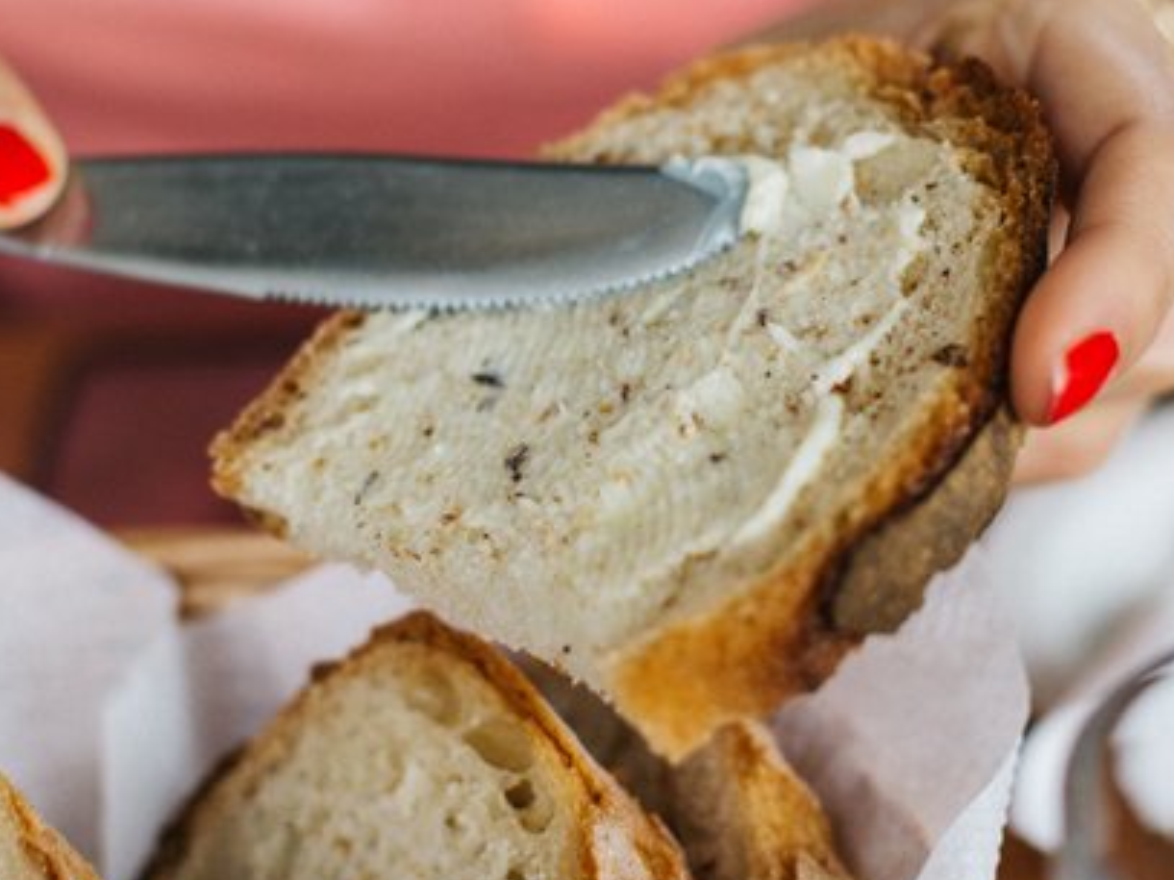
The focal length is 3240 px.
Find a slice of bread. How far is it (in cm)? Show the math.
Pixel: (699, 396)
Endpoints: (393, 575), (1051, 188)
Span in the image = √((1051 - 393)² + (575 - 188)²) = 763 px
Physical span ≈ 8.6 cm
Depth = focal length · physical span / span in the image = 3240 · 8.6 / 763 = 36.5 cm
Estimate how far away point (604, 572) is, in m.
0.352
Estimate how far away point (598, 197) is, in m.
0.385
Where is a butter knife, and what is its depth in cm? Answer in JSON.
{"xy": [356, 223], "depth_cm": 39.4}
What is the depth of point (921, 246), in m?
0.370
